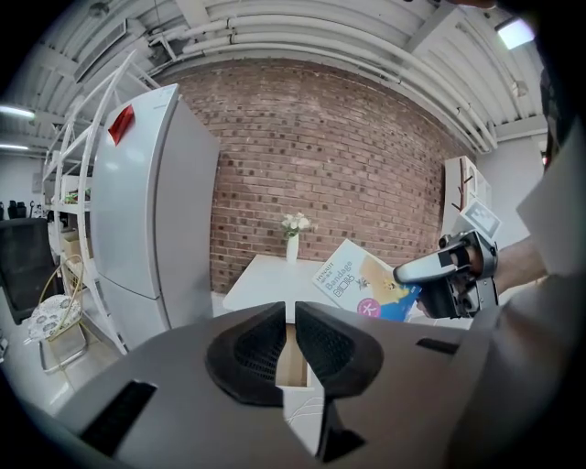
What is the distance between the camera and the box at [362, 278] (cm)?
15.9 centimeters

Which of point [276, 245] or point [225, 304] is the shorter distance from the camera?
point [225, 304]

Distance from the box at [362, 278] to point [276, 245] (cm)?
81.3 centimeters

Please report the distance between the lens and point [384, 204]. I need it in cm.
95.1 centimeters

